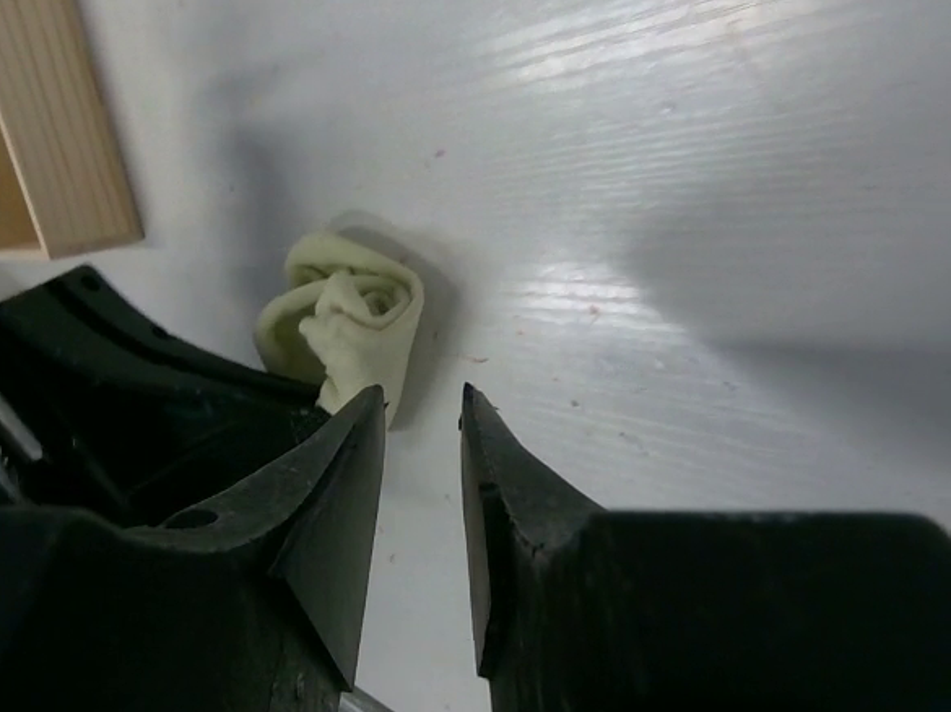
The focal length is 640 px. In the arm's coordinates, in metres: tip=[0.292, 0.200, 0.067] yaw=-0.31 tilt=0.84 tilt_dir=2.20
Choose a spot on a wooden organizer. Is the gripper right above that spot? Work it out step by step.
Wooden organizer: at (10, 83)
Going straight down, the gripper lands at: (557, 329)
Offset right in the image ≈ -0.277 m
Offset up in the image ≈ 0.062 m
Image right, in the arm's axes = (cos(yaw), sin(yaw)) = (cos(-0.31), sin(-0.31)) = (0.952, -0.305)
Image up, in the arm's axes = (-sin(yaw), cos(yaw)) = (0.305, 0.952)
Move = offset right · image right + offset up · image up = -0.277 · (0.952, -0.305) + 0.062 · (0.305, 0.952) = (-0.245, 0.144) m
Target = tip + move = (0.292, 0.200) + (-0.245, 0.144) = (0.047, 0.344) m
Distance to move = √((-0.245)² + 0.144²) = 0.284 m
Lined up (within 0.02 m)? 0.284 ≥ 0.02, so no
